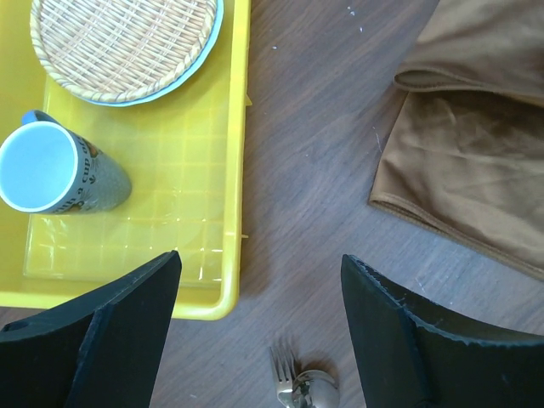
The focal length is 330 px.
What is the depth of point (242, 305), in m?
0.301
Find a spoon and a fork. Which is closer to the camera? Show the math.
Spoon: at (314, 387), depth ≈ 26.0 cm
Fork: at (282, 357), depth ≈ 29.1 cm
Compare the depths: 26.0 < 29.1
Answer: spoon
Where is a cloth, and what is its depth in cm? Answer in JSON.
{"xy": [460, 173], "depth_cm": 29.0}
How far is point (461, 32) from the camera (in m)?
0.306
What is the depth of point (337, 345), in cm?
28.7
